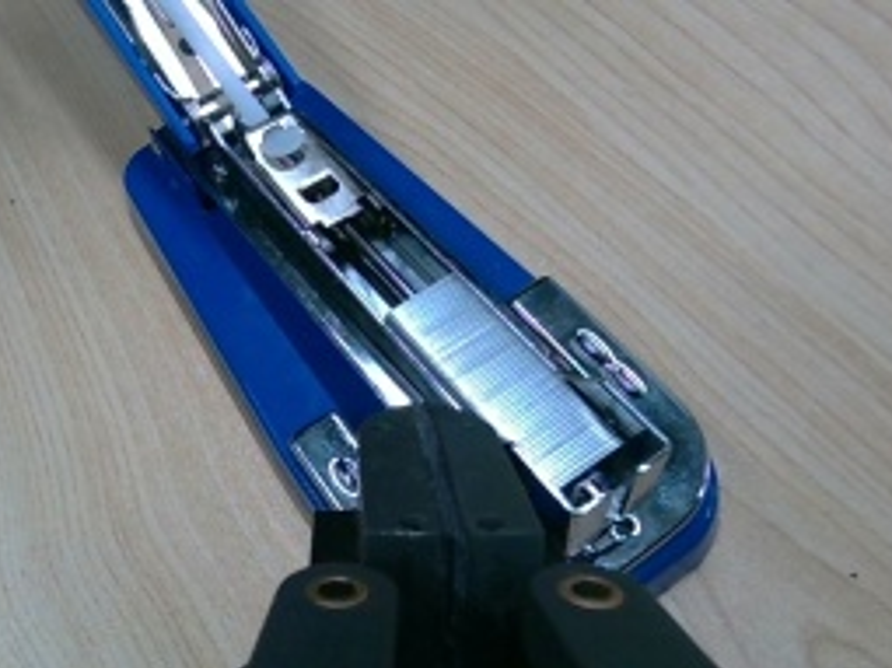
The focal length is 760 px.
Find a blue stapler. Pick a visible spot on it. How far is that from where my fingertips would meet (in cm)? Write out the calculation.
Where the fingertips would meet: pixel (415, 463), depth ≈ 11.2 cm
Blue stapler: pixel (369, 309), depth ≈ 11.5 cm
Forward = object depth - fingertip depth = 11.5 - 11.2 = 0.3 cm
Right of the fingertips ≈ -0.7 cm
Down from the fingertips ≈ -2.3 cm
Total distance = √(forward² + right² + down²) = √(0.3² + (-0.7)² + (-2.3)²) = 2.4 cm
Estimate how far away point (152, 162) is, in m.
0.161
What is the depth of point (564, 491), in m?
0.091
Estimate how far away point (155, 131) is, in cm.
15.4
